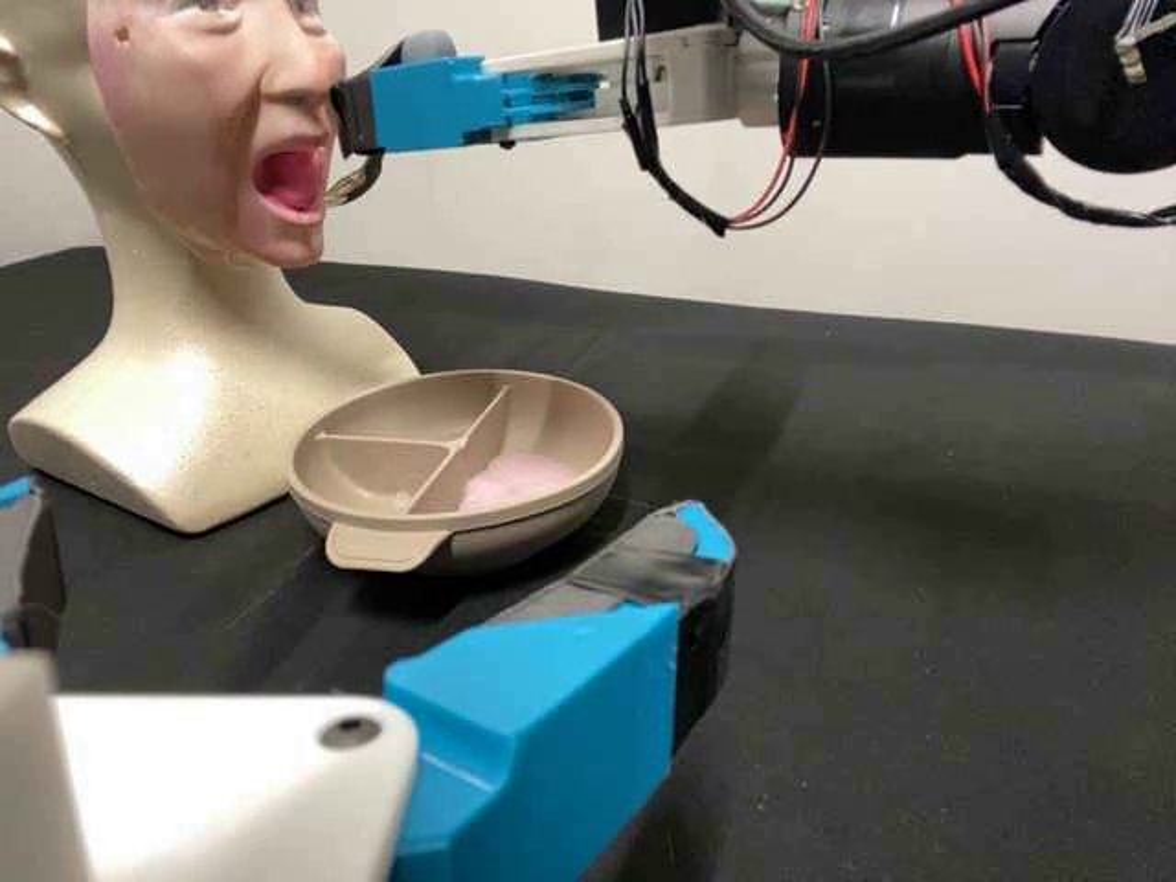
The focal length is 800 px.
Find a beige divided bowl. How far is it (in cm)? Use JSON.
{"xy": [381, 469], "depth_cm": 42.7}
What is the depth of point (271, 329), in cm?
46.8
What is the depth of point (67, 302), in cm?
80.7
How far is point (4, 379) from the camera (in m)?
0.636
